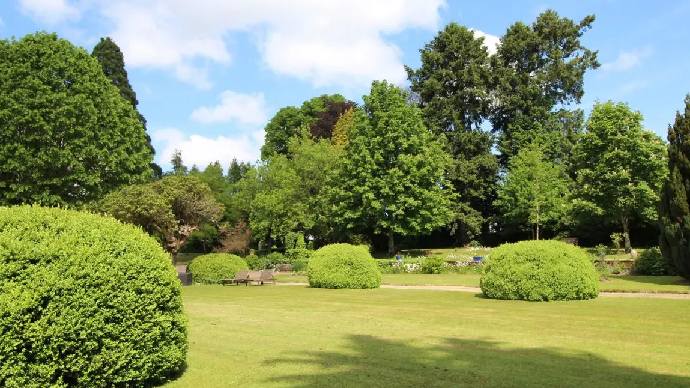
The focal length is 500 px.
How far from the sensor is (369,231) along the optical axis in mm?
48557

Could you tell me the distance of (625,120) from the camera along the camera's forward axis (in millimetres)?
36967

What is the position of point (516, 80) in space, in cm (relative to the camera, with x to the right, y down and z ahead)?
(1633, -1085, 4775)

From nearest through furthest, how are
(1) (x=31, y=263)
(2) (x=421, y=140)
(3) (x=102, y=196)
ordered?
(1) (x=31, y=263) < (3) (x=102, y=196) < (2) (x=421, y=140)

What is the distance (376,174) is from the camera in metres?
39.4

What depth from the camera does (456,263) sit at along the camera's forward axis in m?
29.3

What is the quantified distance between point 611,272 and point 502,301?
12.8 m

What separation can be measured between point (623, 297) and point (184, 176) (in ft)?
86.7

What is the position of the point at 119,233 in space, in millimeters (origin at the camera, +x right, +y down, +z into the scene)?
(-2597, 461, 5818)

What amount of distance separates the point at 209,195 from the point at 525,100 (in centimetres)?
3132

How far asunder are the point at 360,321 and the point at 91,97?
24.9m

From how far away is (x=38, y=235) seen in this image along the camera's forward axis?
17.4 feet

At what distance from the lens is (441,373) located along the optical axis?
5987mm

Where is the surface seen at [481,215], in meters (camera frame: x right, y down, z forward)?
(13.61, 2.12, 49.73)

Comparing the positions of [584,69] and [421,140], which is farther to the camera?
[584,69]

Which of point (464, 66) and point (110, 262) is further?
point (464, 66)

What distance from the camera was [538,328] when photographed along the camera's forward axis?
30.0 ft

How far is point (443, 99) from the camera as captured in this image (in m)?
46.7

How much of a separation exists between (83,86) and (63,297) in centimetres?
2679

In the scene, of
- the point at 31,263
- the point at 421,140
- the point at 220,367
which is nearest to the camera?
the point at 31,263

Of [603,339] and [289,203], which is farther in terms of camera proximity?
[289,203]

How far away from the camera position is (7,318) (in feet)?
15.7

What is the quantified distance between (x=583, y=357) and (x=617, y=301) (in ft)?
25.5
